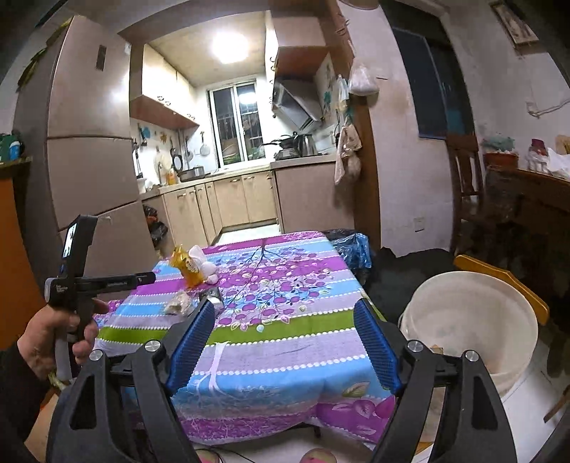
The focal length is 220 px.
Input: Estimate how far from the lens pixel [359, 255] is.
Output: 1106 mm.
Input: Estimate how far from the lens pixel [214, 196] is.
Output: 2808 mm.
Input: Estimate how far from the lens pixel [398, 187] is.
Output: 1171 mm.
Input: Estimate how far from the lens pixel [350, 256] is.
Output: 1112 mm.
Input: Estimate how far from the lens pixel [107, 159] is.
Output: 688 mm.
Input: Estimate how far from the lens pixel [376, 379] is.
Output: 239 mm.
Input: Give me the depth of pixel [357, 362].
Output: 250 mm.
Input: Based on this photo, what's the distance between pixel [350, 256] and pixel [357, 362]?
Output: 901 mm.
